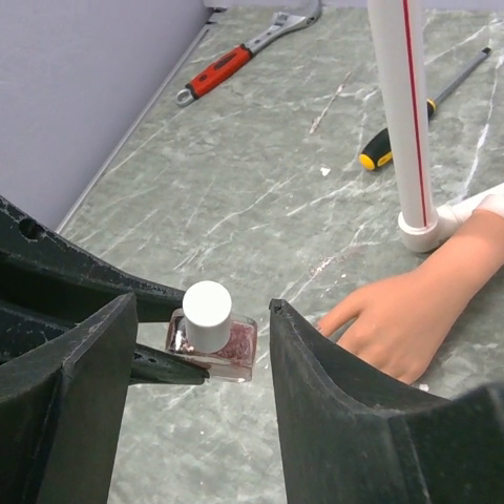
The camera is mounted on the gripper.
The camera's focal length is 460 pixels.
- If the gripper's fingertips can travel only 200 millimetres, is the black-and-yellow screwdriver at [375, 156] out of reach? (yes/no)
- Yes
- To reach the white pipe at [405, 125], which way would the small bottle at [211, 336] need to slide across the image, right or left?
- Right
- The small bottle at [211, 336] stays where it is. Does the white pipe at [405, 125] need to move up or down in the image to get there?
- Down
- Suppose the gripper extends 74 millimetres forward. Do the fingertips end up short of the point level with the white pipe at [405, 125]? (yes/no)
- Yes
